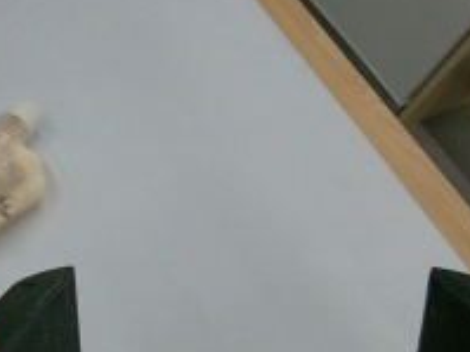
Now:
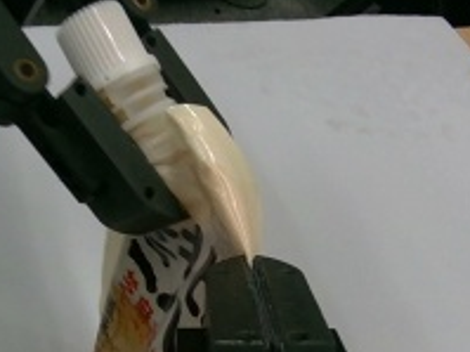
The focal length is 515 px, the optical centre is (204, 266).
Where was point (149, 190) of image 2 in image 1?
moved
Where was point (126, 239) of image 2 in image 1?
moved
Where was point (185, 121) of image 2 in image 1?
out of view
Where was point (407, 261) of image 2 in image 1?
[107, 70]
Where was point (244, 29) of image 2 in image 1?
out of view
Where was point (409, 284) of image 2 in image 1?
[106, 86]
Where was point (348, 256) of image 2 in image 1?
[53, 65]
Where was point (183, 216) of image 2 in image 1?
moved
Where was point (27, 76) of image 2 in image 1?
moved
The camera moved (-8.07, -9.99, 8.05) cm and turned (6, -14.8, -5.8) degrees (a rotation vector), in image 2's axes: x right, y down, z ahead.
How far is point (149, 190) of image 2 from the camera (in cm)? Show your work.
Same point in image 1: it moved, so can't triangulate
Estimated depth: about 10.0 cm
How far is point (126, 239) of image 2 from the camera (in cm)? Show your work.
Same point in image 1: it moved, so can't triangulate
Estimated depth: about 13.8 cm
